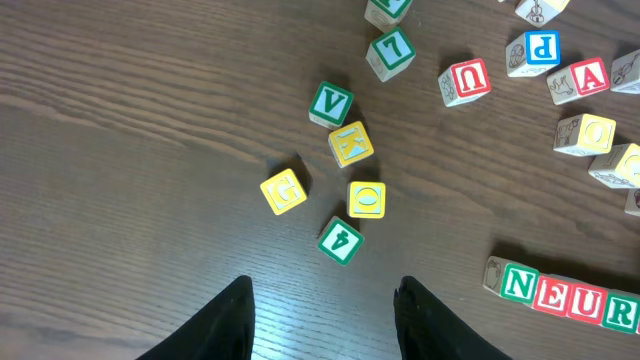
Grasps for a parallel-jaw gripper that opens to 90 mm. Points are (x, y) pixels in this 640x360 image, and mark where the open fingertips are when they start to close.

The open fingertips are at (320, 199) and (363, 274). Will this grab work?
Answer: Yes

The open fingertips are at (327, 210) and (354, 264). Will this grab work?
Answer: Yes

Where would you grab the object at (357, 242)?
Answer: [[315, 220], [362, 254]]

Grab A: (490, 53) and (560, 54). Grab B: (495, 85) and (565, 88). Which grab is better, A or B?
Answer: A

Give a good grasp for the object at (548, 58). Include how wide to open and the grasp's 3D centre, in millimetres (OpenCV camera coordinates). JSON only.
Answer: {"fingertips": [[514, 29], [528, 91]], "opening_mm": 60, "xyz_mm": [187, -113, 302]}

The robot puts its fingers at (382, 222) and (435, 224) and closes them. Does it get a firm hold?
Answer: No

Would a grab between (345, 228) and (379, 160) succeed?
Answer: No

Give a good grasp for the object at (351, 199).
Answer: [[336, 197], [389, 200]]

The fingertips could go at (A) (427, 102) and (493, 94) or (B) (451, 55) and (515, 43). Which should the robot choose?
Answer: A

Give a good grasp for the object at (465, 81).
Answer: [[457, 117], [459, 57]]

